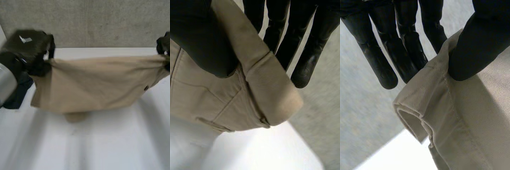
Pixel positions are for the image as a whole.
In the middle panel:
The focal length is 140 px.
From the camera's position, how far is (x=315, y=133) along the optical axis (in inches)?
27.63

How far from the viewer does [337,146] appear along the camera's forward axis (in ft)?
2.156

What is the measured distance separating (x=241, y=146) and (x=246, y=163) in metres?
0.051

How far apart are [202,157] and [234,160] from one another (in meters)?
0.091

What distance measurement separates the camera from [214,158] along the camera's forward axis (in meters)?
0.350

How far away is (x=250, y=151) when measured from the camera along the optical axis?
1.445ft

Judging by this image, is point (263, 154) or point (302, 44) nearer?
point (263, 154)

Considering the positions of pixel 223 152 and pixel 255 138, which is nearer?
pixel 223 152

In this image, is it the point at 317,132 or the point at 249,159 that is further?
the point at 317,132

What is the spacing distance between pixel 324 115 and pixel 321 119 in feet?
0.087

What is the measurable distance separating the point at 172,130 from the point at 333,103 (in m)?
0.643

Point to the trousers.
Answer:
(261, 81)

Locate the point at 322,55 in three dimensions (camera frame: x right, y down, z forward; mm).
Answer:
(316, -136, 641)

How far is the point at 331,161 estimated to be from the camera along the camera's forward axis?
680 mm

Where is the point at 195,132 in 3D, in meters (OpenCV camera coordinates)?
(-0.154, 0.124, 0.362)

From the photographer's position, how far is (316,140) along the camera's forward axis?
702mm

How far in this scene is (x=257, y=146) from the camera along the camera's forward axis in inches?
18.61

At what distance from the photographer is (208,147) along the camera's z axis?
14.09 inches
